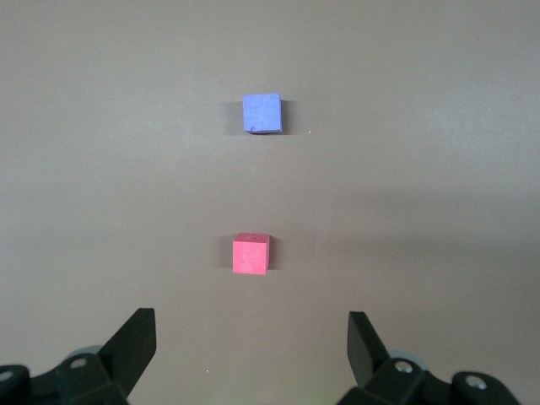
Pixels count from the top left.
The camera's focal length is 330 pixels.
The segment joining the purple-blue cube located at (262, 114) and the pinkish-red cube located at (252, 255) has a length of 242 mm.
The camera is separated from the purple-blue cube located at (262, 114) by 540 mm.
The distance between the lens and the pinkish-red cube located at (252, 255) is 578 mm.
